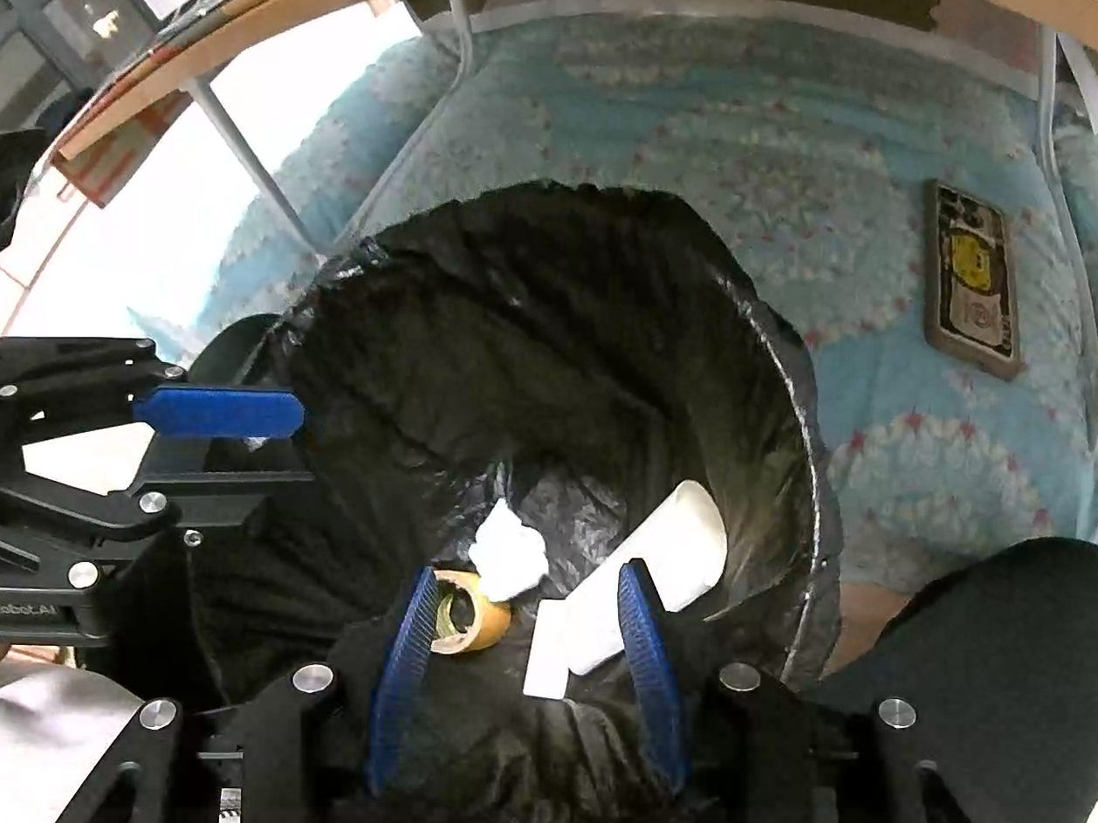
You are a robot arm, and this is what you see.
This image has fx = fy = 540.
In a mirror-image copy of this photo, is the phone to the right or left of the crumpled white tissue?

left

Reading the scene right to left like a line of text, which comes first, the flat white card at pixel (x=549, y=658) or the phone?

the phone

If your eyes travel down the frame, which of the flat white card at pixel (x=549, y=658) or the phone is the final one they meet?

the flat white card

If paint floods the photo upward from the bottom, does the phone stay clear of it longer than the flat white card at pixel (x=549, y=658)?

yes

